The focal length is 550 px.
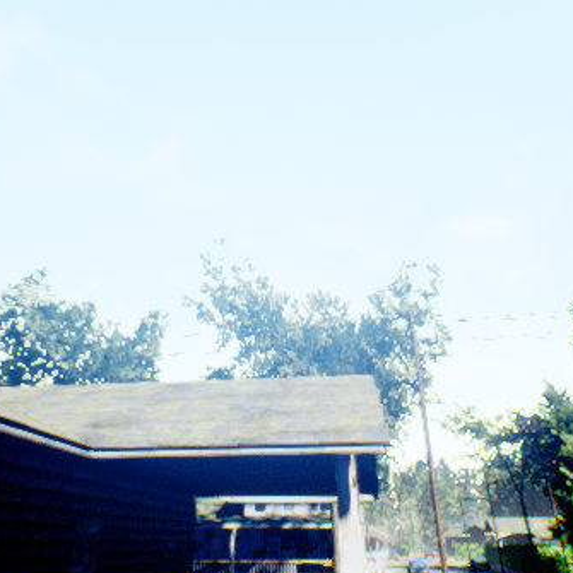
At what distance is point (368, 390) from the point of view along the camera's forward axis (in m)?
12.1

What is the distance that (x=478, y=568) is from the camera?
72344 mm

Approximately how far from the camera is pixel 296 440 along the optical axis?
8352 millimetres

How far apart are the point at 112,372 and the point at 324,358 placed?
157 ft

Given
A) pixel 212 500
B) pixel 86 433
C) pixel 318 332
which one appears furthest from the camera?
pixel 212 500

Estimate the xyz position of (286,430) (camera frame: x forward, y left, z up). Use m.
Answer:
(8.99, 0.02, -2.14)

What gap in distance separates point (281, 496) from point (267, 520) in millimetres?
31919

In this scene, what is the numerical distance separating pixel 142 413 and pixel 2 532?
292cm

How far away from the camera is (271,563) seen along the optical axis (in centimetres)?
4635

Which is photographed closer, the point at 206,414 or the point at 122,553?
the point at 206,414

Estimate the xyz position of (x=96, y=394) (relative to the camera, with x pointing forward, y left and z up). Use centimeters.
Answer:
(1344, 447, -242)

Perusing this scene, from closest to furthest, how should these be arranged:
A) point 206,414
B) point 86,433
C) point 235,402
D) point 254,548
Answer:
point 86,433
point 206,414
point 235,402
point 254,548

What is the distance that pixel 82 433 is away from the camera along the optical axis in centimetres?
946

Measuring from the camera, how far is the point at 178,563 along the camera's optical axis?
16.6 metres

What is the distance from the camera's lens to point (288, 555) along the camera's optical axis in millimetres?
50979

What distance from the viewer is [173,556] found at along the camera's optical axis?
1617 centimetres

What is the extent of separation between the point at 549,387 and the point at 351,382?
61388mm

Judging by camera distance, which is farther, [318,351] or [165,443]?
[318,351]

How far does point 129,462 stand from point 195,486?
207 inches

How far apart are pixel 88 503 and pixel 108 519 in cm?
110

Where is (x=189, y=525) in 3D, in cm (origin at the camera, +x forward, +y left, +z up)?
(1765, 291, -687)

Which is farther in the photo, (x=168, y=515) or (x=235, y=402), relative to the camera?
(x=168, y=515)

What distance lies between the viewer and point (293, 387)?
42.6ft
